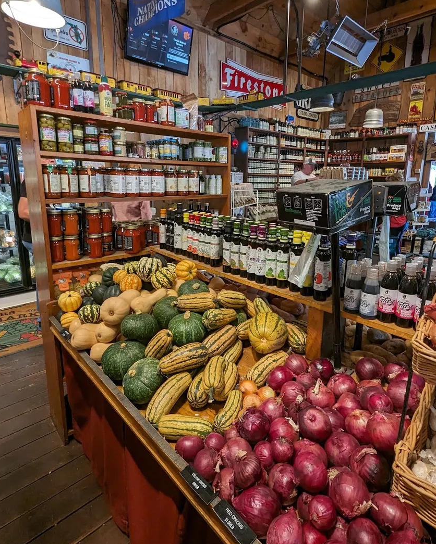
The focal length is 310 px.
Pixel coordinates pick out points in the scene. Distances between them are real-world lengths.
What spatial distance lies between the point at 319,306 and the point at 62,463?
198 centimetres

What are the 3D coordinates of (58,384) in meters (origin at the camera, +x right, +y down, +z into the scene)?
(-1.05, 0.73, 2.23)

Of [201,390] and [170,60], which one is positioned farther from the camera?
[170,60]

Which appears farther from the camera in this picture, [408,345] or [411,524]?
[408,345]

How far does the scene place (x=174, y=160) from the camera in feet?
8.80

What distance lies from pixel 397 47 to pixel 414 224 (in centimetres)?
430

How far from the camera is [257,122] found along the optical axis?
5812 millimetres

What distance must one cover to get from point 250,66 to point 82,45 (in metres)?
3.40

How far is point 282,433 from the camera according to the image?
105 cm

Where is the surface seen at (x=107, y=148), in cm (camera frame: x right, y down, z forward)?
(-81, -93, 228)

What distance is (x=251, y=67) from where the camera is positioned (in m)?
5.85

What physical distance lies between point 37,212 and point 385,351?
88.7 inches

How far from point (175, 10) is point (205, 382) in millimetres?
2427

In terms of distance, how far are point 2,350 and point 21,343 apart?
0.57 ft

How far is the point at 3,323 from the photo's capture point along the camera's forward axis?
397 cm

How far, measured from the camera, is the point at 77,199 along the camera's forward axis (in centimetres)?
225

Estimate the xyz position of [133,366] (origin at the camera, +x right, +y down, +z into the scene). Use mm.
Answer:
(-357, 395, 1408)

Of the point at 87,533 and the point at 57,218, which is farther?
the point at 57,218

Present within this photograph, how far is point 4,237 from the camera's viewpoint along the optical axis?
4.07m

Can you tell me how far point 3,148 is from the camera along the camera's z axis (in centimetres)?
375

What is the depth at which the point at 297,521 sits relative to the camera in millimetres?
841

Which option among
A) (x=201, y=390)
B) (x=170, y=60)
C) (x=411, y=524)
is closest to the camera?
(x=411, y=524)

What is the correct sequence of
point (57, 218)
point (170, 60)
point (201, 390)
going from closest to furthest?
point (201, 390)
point (57, 218)
point (170, 60)
